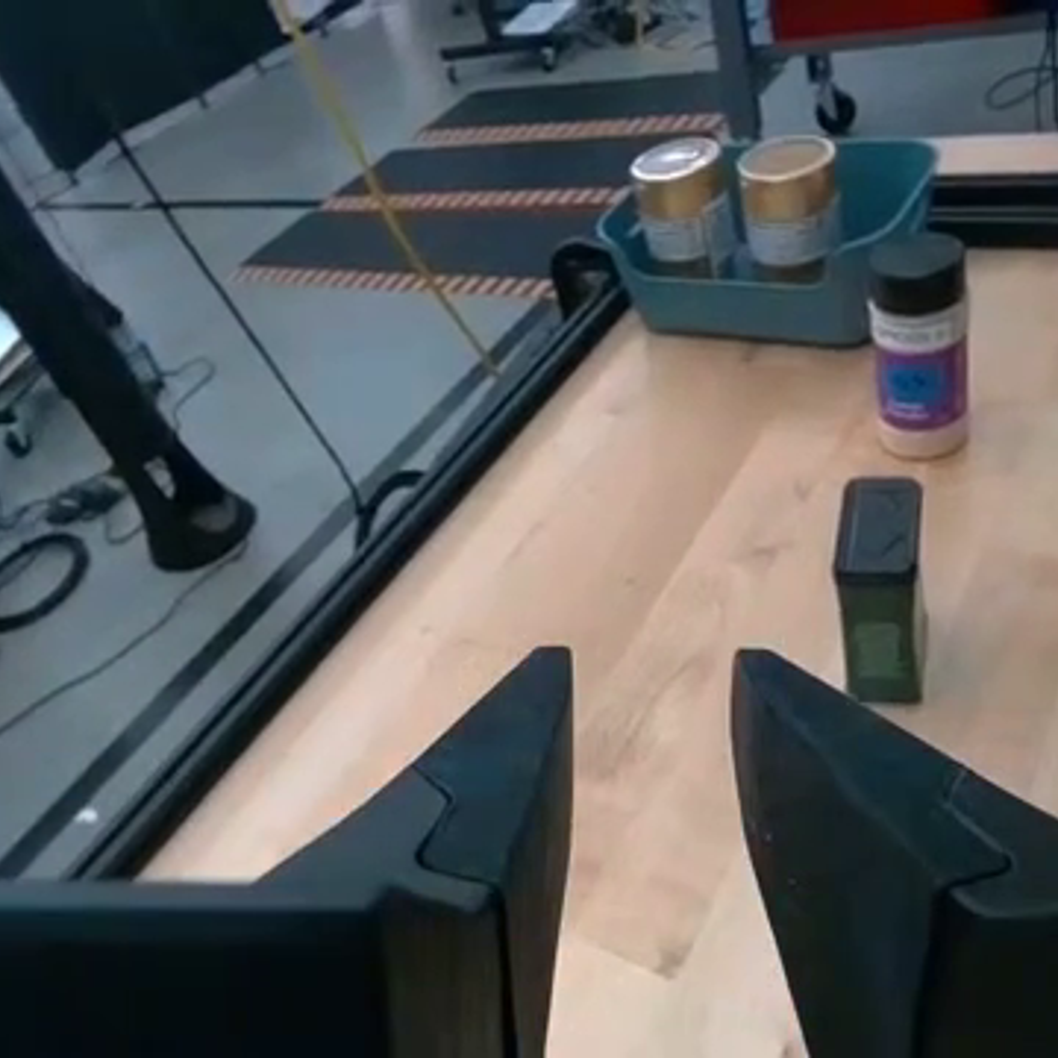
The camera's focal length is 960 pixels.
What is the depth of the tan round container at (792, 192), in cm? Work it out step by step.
Physical size ≈ 8.6 cm
Opposite edges: (787, 136), (787, 280)
Size in the image = 280 - 136 = 144 px
Depth = focal length · physical size / size in the image = 960 · 8.6 / 144 = 57.3 cm
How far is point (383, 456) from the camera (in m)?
2.191
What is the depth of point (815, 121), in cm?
280.2
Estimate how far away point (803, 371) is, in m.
0.596
